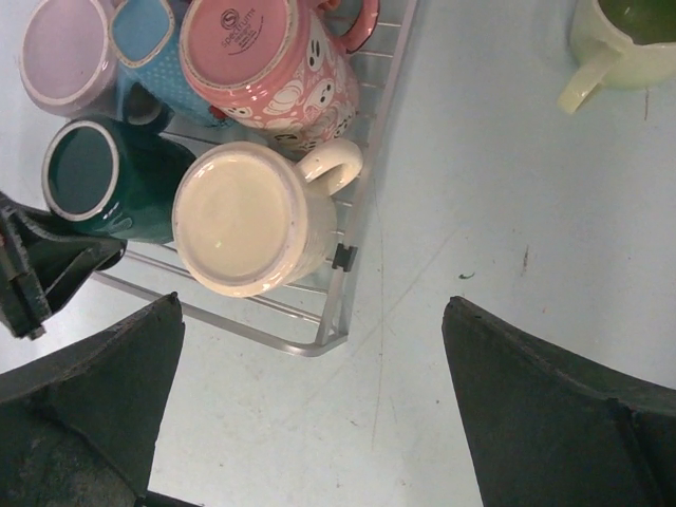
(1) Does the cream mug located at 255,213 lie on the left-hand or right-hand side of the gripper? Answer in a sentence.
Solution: Compared with the jaws, the cream mug located at 255,213 is off to the left.
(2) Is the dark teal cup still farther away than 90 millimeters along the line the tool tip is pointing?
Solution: yes
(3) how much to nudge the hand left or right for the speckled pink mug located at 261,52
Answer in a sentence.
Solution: To be in line with the speckled pink mug located at 261,52, the fingertips should slide 29 millimeters to the left.
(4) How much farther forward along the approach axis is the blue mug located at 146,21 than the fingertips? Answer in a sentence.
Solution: The approach-axis offset between the TCP and the blue mug located at 146,21 is 226 millimeters.
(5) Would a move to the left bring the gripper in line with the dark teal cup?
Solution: yes
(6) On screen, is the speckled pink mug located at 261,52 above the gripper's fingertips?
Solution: Yes.
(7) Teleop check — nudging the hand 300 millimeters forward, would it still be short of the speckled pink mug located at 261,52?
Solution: no
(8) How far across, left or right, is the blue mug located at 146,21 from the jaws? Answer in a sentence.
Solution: The left-right offset of the blue mug located at 146,21 with respect to the end effector is 110 millimeters to the left.
